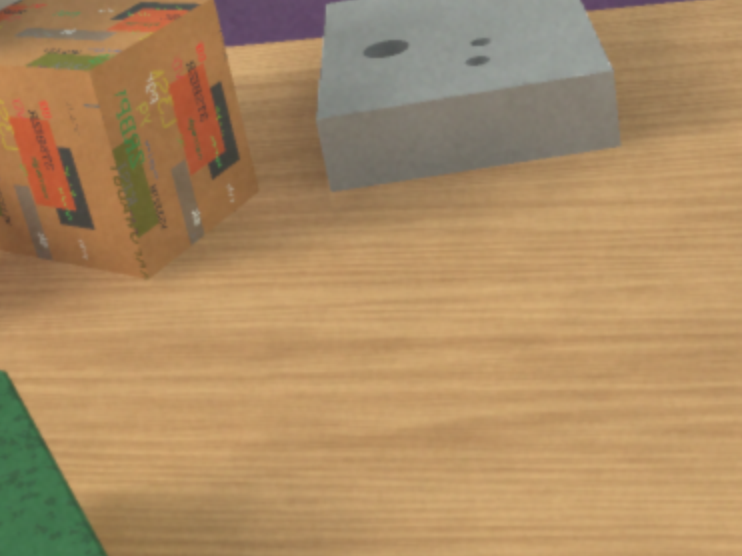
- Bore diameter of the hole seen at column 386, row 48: 1.5 cm
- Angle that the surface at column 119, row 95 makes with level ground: 90°
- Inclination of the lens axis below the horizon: 30°
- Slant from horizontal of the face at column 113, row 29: 0°
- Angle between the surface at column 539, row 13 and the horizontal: 0°
